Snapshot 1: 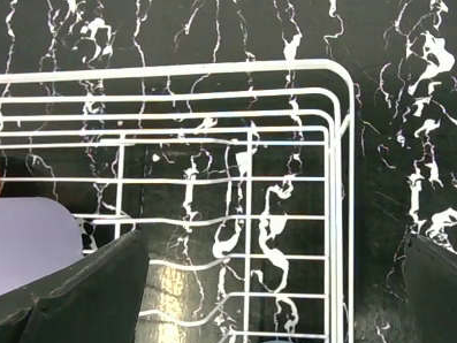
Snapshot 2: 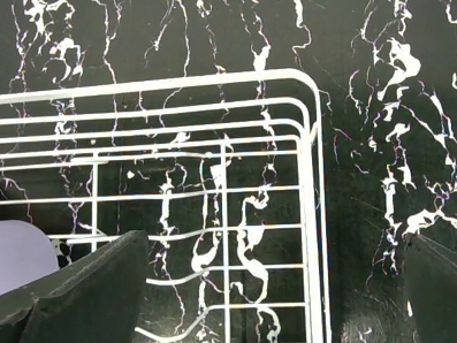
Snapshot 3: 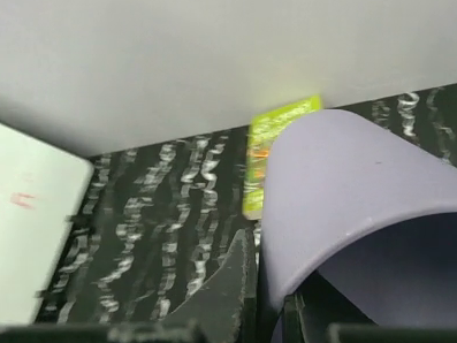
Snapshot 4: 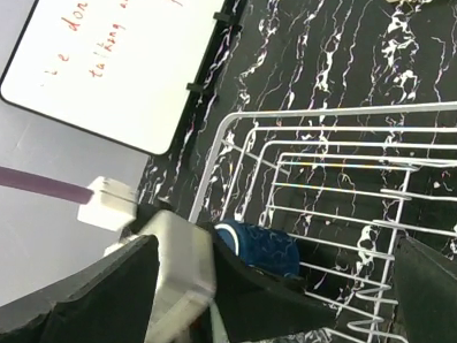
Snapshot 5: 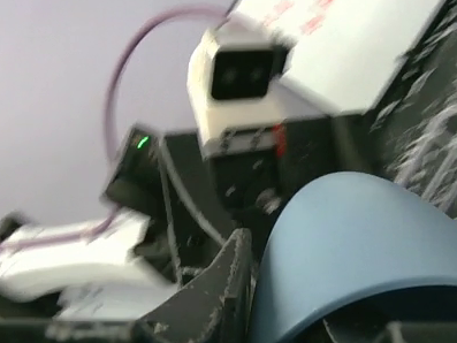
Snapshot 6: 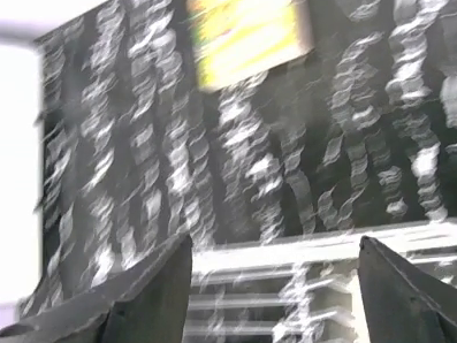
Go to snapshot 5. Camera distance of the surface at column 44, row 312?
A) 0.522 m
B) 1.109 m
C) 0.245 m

A

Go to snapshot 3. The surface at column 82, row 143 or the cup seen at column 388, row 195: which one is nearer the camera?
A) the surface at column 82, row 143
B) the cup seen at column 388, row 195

B

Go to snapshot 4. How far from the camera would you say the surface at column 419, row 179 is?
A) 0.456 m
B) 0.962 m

A

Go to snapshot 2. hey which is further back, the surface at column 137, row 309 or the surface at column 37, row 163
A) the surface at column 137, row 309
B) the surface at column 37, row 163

B

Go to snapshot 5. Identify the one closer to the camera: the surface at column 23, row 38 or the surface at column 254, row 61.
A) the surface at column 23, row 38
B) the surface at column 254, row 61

B

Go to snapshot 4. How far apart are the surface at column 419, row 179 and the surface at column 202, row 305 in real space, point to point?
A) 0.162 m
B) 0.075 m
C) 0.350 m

C

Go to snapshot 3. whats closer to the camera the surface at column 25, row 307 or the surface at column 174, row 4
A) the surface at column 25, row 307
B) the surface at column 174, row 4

B

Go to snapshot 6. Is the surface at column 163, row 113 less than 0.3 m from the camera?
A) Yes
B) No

B

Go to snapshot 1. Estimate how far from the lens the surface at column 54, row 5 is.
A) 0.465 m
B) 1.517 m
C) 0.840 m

A

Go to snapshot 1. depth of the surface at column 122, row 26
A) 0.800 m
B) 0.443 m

B

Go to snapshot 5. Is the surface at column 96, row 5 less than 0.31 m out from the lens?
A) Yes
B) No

B

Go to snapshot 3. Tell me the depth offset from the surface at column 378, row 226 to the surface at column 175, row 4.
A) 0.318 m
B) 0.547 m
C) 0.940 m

B

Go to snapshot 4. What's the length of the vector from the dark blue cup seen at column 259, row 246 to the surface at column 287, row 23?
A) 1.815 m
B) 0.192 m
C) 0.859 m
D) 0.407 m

D

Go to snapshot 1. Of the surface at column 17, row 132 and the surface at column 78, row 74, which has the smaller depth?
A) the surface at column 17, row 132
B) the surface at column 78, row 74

B

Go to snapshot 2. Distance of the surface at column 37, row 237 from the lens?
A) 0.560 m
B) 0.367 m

B

